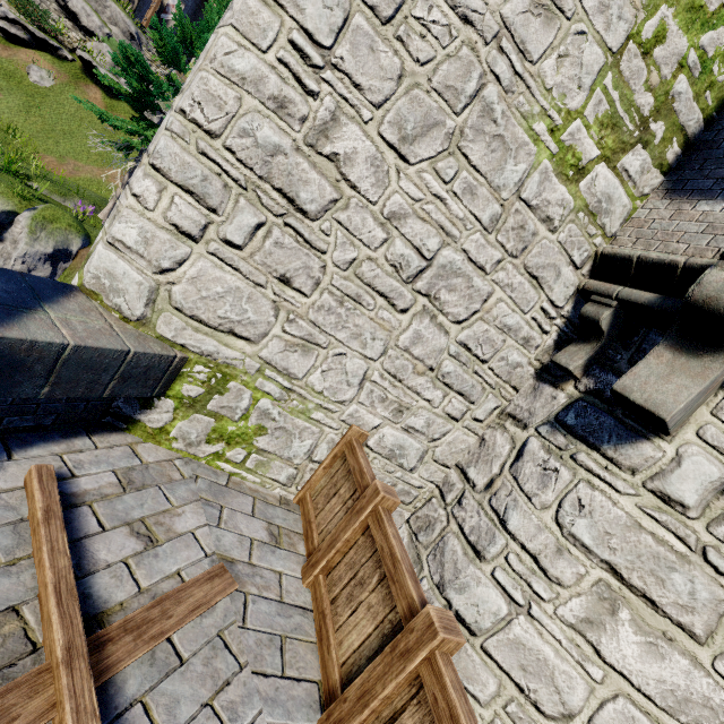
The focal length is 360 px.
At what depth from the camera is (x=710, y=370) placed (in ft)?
9.68

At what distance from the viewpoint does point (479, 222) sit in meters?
3.65

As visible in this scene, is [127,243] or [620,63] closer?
[127,243]

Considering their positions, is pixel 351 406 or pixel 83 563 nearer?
pixel 83 563

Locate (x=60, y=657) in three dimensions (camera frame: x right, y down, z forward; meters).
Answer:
(-1.55, 1.52, 1.86)

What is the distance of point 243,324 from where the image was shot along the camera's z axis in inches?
136

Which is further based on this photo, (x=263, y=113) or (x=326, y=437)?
(x=326, y=437)

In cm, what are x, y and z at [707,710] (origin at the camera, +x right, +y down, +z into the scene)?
(291, 293, 304)

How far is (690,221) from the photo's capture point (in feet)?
11.5

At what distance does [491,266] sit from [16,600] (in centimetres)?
448

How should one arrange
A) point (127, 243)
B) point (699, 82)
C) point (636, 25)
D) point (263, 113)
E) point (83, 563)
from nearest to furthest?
1. point (83, 563)
2. point (263, 113)
3. point (127, 243)
4. point (636, 25)
5. point (699, 82)

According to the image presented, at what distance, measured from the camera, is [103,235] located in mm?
3242

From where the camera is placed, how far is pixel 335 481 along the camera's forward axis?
4090 millimetres

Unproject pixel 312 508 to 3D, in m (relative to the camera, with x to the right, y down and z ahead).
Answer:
(-0.56, 1.68, 4.16)

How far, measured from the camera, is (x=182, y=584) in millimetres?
2660

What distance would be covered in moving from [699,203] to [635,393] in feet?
6.85

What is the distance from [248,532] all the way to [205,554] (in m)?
0.55

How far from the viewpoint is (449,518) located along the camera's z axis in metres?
4.50

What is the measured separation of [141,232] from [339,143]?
1839 mm

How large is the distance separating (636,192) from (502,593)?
14.8 feet

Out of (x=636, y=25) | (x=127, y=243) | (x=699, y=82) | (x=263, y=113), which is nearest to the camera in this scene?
(x=263, y=113)

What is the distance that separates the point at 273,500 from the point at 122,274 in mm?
2789

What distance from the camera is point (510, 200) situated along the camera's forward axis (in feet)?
12.0
